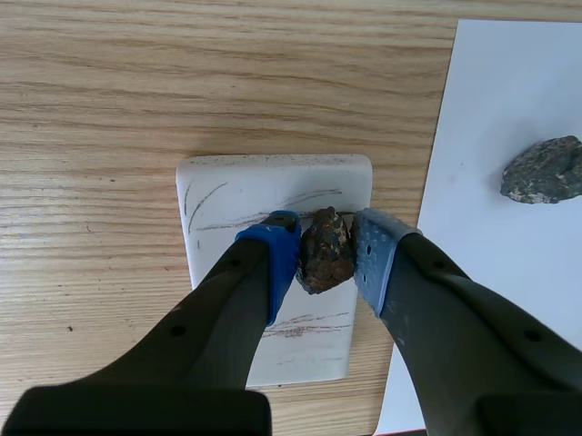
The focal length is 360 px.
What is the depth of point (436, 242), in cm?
14.6
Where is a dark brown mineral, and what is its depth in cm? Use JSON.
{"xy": [326, 254], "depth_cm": 12.7}
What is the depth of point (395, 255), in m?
0.11
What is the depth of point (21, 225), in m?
0.12
